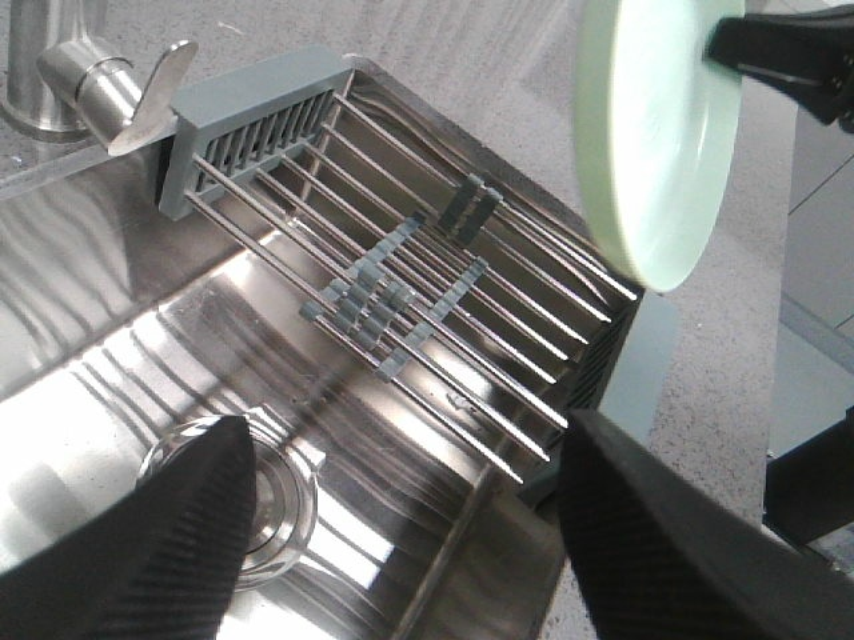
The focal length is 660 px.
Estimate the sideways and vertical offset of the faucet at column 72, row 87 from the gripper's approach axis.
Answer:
17.1 cm to the left; 4.4 cm up
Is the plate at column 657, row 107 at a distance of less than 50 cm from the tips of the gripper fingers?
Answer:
Yep
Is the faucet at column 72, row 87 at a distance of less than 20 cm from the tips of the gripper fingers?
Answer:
Nope
